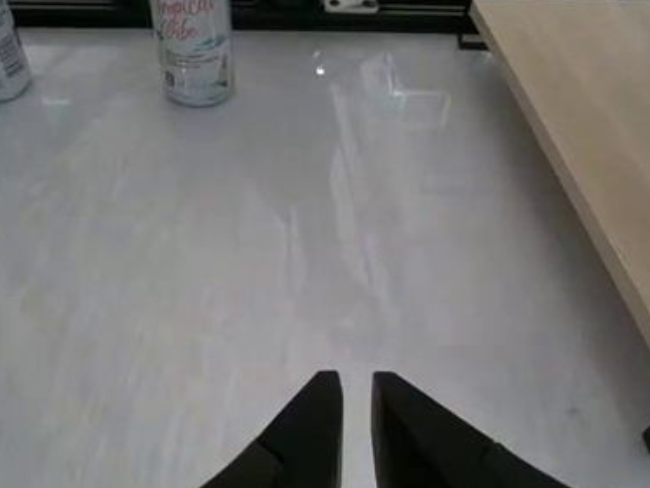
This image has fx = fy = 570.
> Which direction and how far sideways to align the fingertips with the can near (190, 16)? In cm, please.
9.1 cm left
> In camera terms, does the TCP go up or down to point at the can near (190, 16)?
up
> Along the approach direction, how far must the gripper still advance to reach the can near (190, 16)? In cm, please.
33.4 cm
